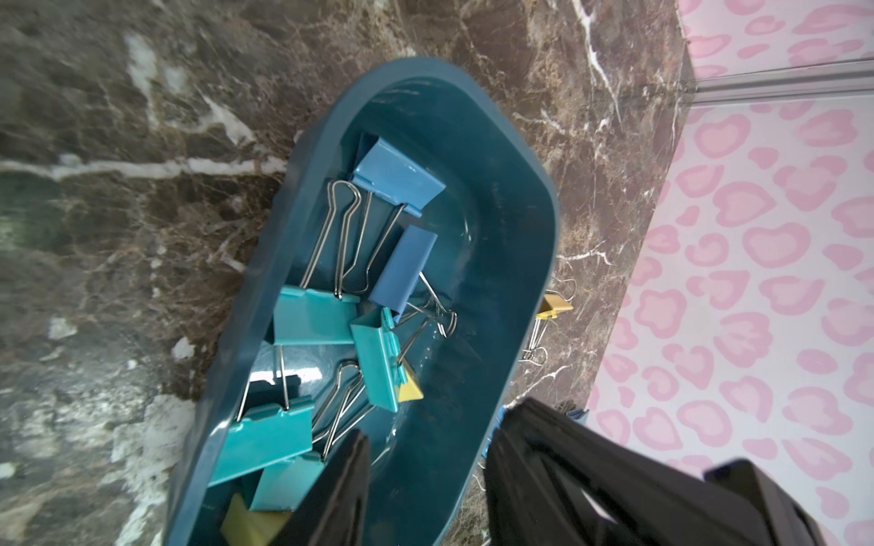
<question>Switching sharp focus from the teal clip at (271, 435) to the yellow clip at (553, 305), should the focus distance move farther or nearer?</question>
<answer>farther</answer>
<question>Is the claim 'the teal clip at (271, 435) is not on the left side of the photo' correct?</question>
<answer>no</answer>
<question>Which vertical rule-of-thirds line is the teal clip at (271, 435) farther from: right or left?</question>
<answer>right</answer>
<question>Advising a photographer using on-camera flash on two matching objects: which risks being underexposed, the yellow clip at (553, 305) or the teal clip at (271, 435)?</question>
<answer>the yellow clip</answer>
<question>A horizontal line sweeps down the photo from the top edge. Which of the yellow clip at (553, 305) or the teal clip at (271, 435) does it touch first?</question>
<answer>the yellow clip</answer>
